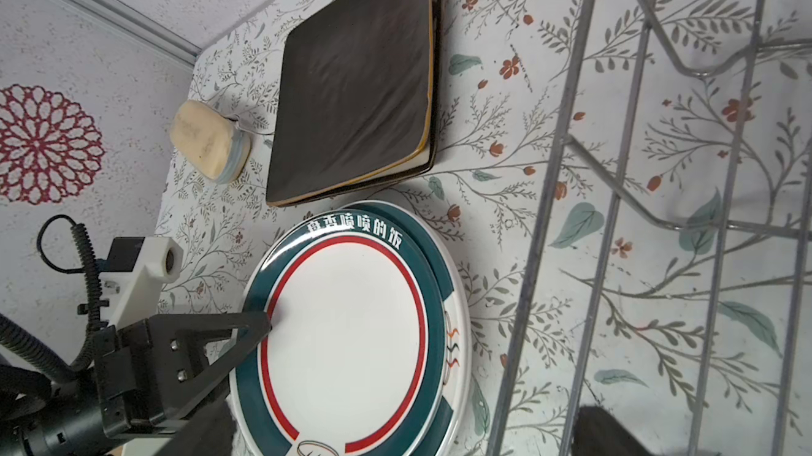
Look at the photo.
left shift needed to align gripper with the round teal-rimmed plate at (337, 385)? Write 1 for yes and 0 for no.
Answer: 1
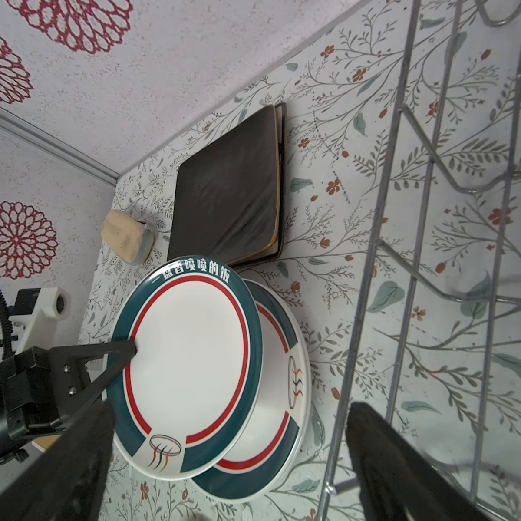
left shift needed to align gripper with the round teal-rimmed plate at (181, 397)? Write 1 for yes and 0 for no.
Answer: 1
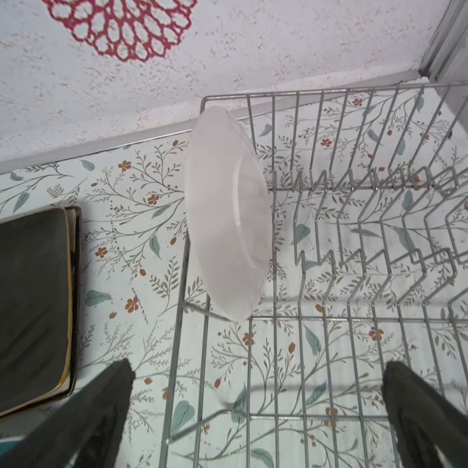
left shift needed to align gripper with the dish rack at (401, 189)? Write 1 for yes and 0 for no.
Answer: 0
